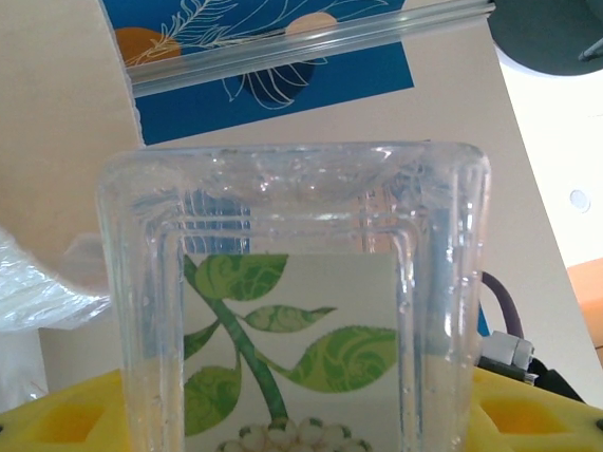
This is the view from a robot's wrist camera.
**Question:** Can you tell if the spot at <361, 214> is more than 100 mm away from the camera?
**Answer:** no

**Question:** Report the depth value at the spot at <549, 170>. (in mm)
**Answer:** About 2086 mm.

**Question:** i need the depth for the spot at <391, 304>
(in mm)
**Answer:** That's 64 mm.

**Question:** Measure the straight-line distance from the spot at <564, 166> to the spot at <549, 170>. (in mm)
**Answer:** Looks like 74 mm.

